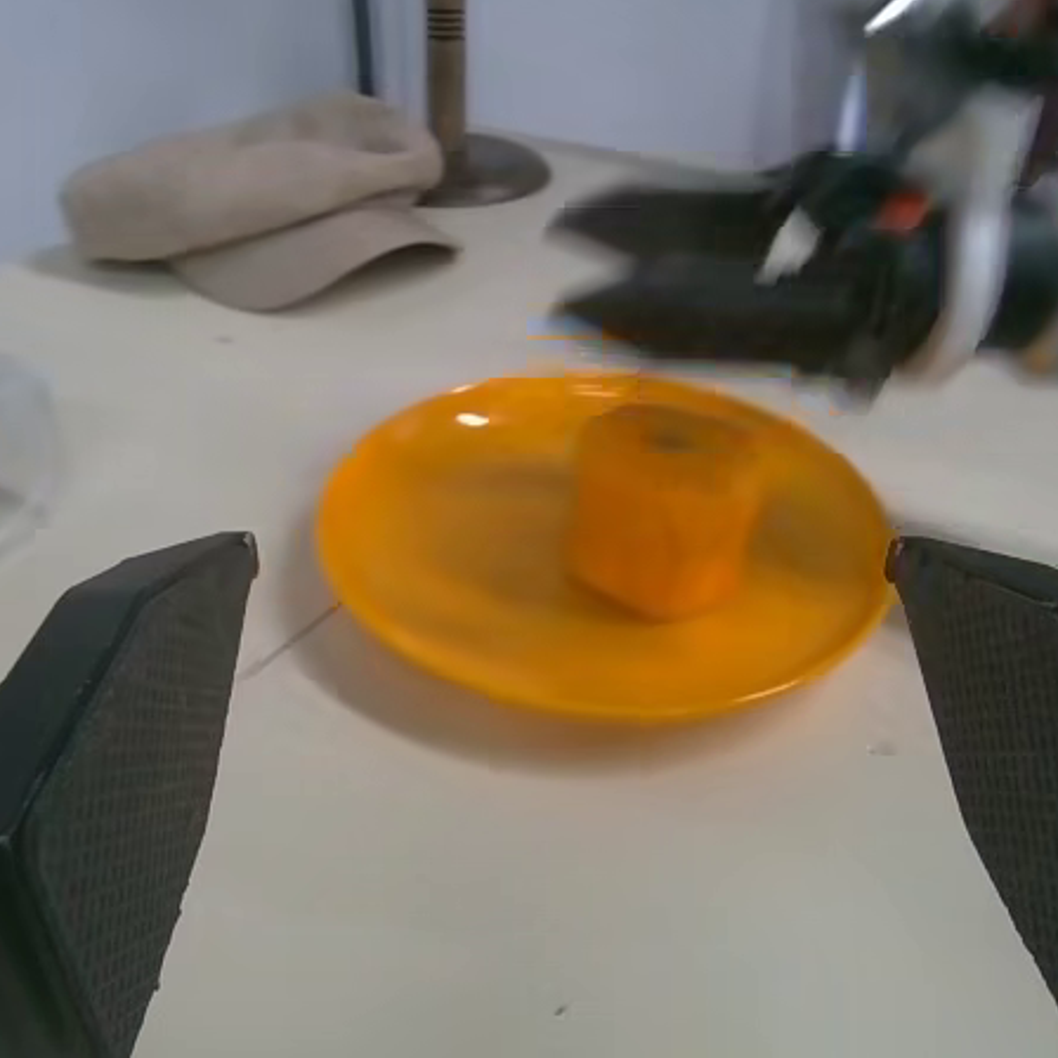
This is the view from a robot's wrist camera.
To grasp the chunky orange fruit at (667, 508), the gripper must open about 6.0cm.
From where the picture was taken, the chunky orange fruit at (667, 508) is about 27.3cm away.
